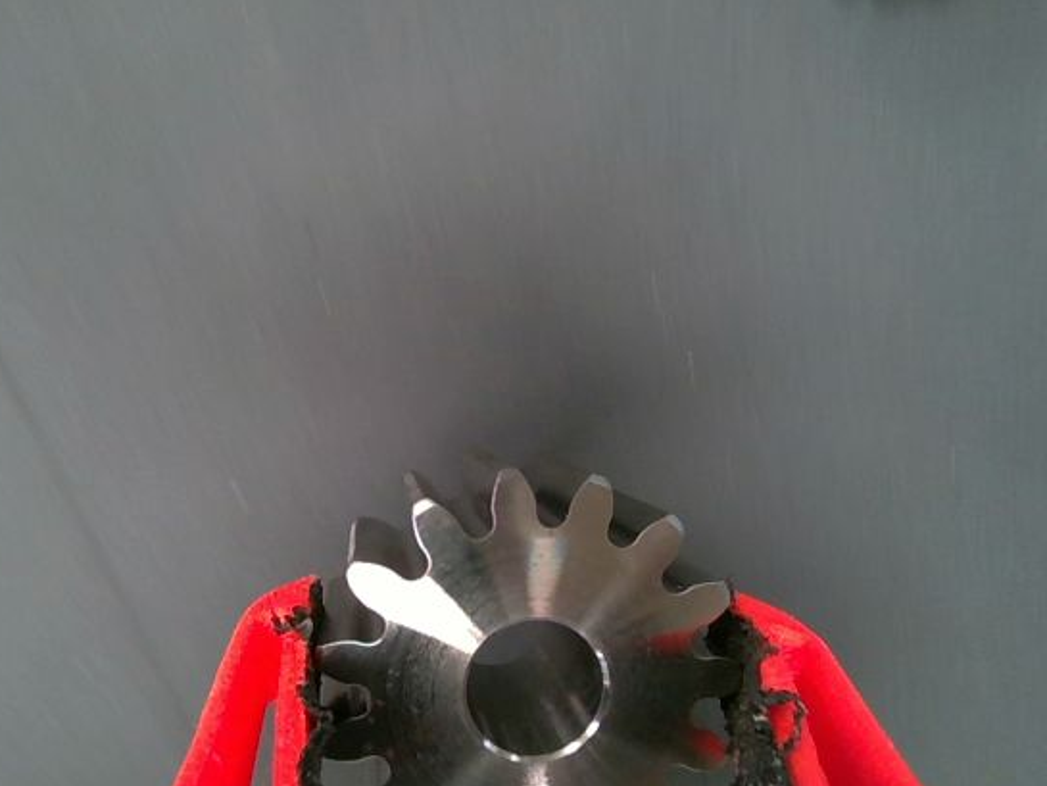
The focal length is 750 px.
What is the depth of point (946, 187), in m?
0.145
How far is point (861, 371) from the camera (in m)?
0.151
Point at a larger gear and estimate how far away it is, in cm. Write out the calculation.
Pixel: (533, 673)
Endpoints: (333, 676), (734, 676)
Size in the image = 734 - 333 = 401 px
Physical size ~ 4.4 cm
Distance = focal length * physical size / size in the image = 750 * 4.4 / 401 = 8.2 cm
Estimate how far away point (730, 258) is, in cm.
14.7
